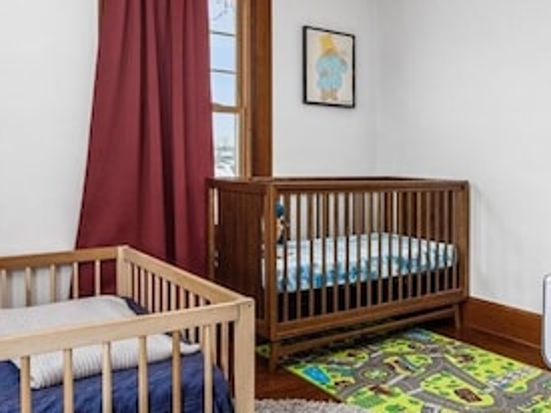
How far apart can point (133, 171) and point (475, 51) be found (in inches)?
77.0

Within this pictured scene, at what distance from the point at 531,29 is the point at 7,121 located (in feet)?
8.41

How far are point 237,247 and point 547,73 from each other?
180cm

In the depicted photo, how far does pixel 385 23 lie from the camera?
380 cm

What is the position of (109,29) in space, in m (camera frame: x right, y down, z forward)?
(-0.77, -0.86, 2.93)

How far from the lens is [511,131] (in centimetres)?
298

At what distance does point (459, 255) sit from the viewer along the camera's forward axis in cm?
327

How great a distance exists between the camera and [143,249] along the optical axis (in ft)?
10.1

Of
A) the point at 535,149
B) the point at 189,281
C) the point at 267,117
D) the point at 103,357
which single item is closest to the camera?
the point at 103,357

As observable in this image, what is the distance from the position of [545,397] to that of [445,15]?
2210mm

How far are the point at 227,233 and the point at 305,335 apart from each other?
650 mm

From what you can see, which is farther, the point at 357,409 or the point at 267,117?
the point at 267,117

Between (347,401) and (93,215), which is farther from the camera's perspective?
(93,215)

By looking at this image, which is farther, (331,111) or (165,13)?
(331,111)

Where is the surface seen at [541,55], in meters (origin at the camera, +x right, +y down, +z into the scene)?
(1.37, -0.78, 2.78)

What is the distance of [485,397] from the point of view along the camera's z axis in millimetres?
2299

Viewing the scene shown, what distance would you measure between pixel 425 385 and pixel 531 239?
39.5 inches

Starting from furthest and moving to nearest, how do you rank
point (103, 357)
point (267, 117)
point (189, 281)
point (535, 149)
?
1. point (267, 117)
2. point (535, 149)
3. point (189, 281)
4. point (103, 357)

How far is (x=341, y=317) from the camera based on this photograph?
292 cm

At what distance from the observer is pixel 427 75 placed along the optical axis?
3499 mm

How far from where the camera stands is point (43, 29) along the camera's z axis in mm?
2877

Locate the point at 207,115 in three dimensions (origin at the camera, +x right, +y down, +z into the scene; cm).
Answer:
(-34, -49, 320)

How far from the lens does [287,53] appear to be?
11.7 ft
